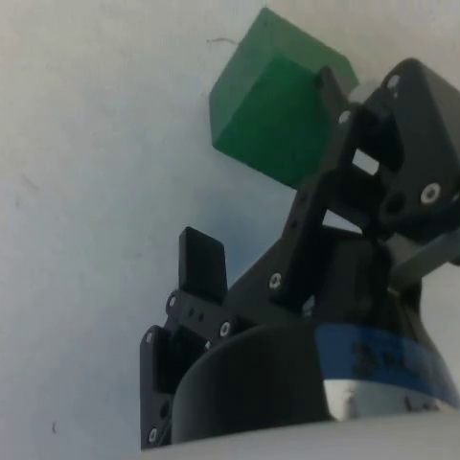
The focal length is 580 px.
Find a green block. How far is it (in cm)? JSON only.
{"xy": [268, 115], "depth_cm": 23.9}
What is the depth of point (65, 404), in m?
0.460
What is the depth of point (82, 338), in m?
0.410
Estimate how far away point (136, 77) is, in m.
0.285
